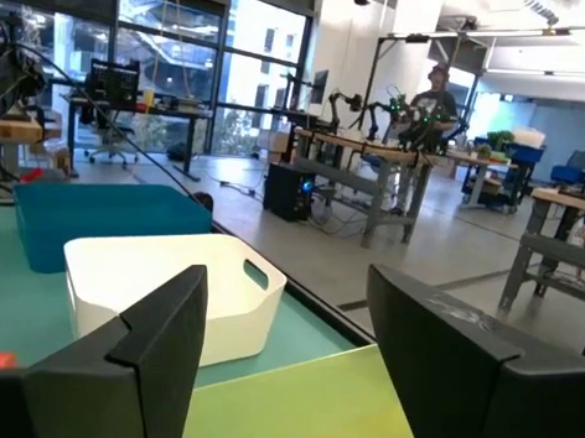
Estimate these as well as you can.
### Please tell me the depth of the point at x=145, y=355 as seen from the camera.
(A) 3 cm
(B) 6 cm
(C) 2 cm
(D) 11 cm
(B) 6 cm

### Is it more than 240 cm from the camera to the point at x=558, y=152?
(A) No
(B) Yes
(B) Yes

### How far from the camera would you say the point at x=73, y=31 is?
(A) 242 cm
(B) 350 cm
(B) 350 cm

